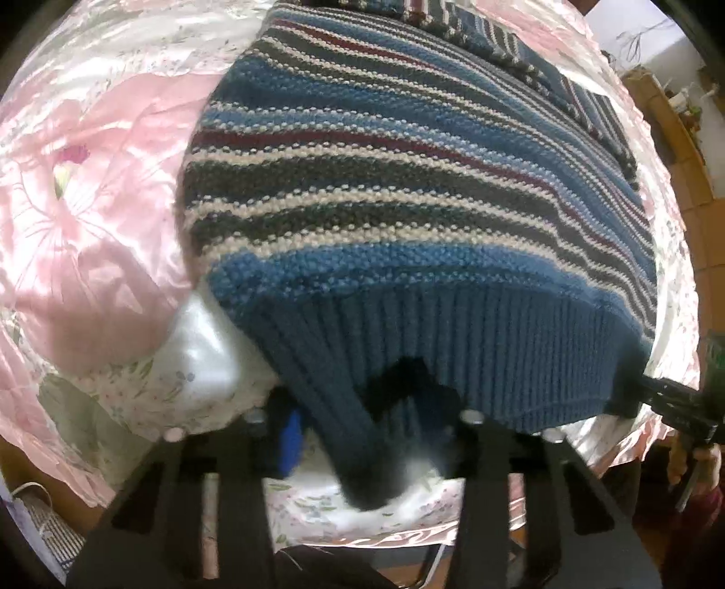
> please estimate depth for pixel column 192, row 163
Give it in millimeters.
95 mm.
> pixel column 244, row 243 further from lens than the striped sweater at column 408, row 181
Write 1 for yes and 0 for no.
0
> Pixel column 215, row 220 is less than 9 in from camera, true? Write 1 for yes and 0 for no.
1
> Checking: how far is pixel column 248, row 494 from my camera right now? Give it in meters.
0.049 m.
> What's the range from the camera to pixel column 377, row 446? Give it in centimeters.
10.2 cm.
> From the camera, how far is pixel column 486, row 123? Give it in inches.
5.9 in.
